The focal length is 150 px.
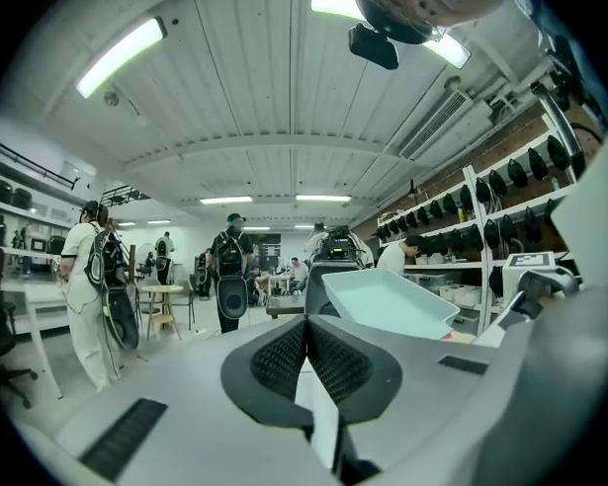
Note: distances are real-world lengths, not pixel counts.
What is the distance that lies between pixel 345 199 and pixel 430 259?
2.284m

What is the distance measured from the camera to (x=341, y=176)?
10.785ft

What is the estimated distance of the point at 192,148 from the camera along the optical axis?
1.887 m

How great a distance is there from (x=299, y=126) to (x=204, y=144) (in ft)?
5.122

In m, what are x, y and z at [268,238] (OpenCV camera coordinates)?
(-1.256, -0.158, 5.180)

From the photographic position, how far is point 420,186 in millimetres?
2641

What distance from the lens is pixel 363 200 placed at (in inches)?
172.79

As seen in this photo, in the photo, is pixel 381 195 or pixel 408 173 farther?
pixel 381 195

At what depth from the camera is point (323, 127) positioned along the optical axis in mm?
1945

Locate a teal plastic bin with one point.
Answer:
[384, 298]

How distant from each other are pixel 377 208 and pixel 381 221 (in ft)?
4.575

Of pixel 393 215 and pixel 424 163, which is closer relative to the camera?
pixel 424 163

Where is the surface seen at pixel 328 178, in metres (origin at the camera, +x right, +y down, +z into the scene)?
(0.592, -1.559, 3.394)

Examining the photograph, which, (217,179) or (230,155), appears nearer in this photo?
(230,155)

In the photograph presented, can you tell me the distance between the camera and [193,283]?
14.209ft

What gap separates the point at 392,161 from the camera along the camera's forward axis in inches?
101.44

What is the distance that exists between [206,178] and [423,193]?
14.777 feet

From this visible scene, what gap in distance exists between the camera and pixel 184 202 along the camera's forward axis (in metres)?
3.829
